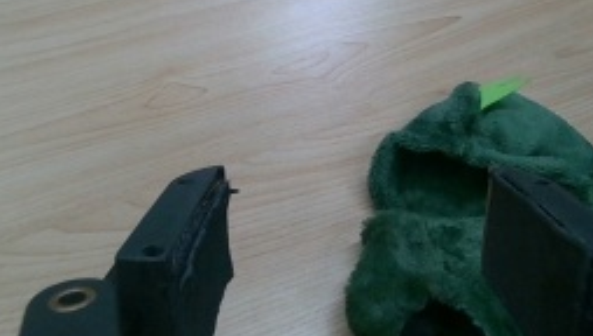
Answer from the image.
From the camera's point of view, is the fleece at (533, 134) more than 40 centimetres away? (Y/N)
N
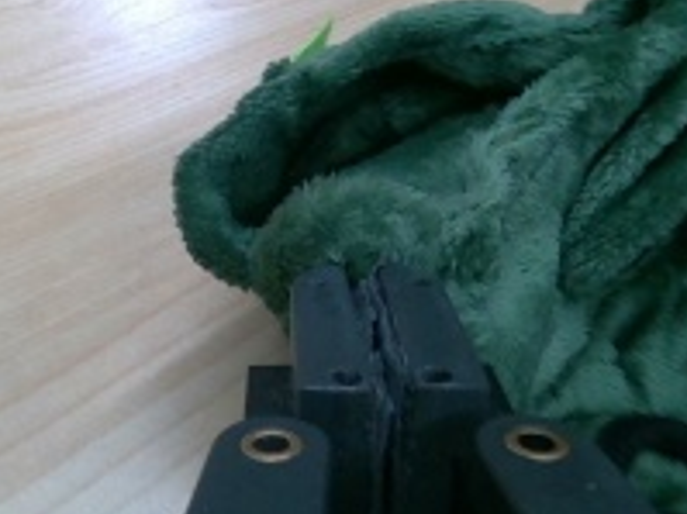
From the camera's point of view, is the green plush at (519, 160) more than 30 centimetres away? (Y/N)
N
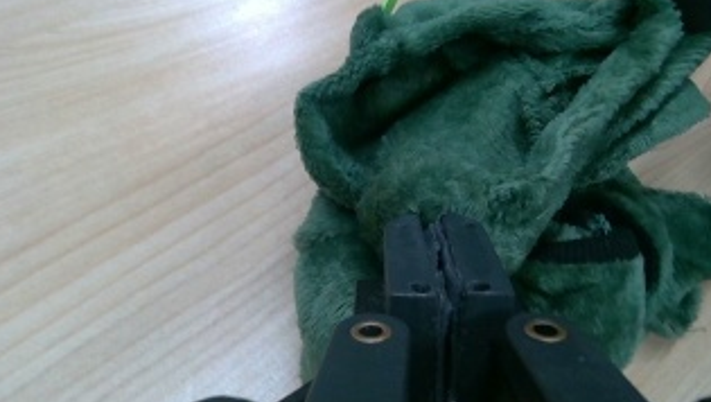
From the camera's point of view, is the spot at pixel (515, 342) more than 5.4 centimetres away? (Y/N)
Y
